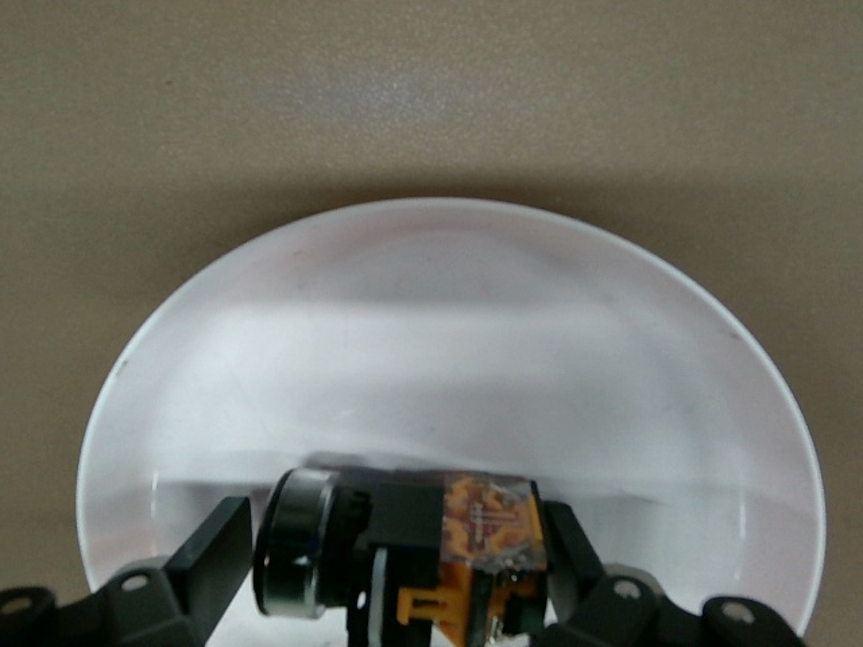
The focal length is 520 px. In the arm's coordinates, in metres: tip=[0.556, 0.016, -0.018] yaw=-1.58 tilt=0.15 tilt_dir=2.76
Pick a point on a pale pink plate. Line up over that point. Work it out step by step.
Pale pink plate: pixel (445, 310)
Going straight down, the gripper lands at: (400, 515)
Error right in the picture: about 0.014 m
Error up in the picture: about 0.069 m
Picture right, in the arm's axes = (cos(yaw), sin(yaw)) = (cos(-1.58), sin(-1.58)) = (-0.009, -1.000)
Picture up, in the arm's axes = (-sin(yaw), cos(yaw)) = (1.000, -0.009)
Move = error right * picture right + error up * picture up = 0.014 * (-0.009, -1.000) + 0.069 * (1.000, -0.009) = (0.069, -0.015) m
Target = tip + move = (0.556, 0.016) + (0.069, -0.015) = (0.625, 0.001) m
Length of the move = sqrt(0.069^2 + (-0.015)^2) = 0.071 m
Already lined up (within 0.02 m)? 0.071 >= 0.02, so no
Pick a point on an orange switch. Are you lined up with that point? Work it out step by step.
Orange switch: pixel (445, 541)
Going straight down, the gripper lands at: (400, 515)
Error right in the picture: about 0.015 m
Error up in the picture: about 0.022 m (measured parallel to the ground, though from here the point appears below the landing spot)
Picture right, in the arm's axes = (cos(yaw), sin(yaw)) = (cos(-1.58), sin(-1.58)) = (-0.009, -1.000)
Picture up, in the arm's axes = (-sin(yaw), cos(yaw)) = (1.000, -0.009)
Move = error right * picture right + error up * picture up = 0.015 * (-0.009, -1.000) + 0.022 * (1.000, -0.009) = (0.022, -0.015) m
Target = tip + move = (0.556, 0.016) + (0.022, -0.015) = (0.578, 0.001) m
Length of the move = sqrt(0.022^2 + (-0.015)^2) = 0.027 m
Lined up (within 0.02 m)? 0.027 >= 0.02, so no
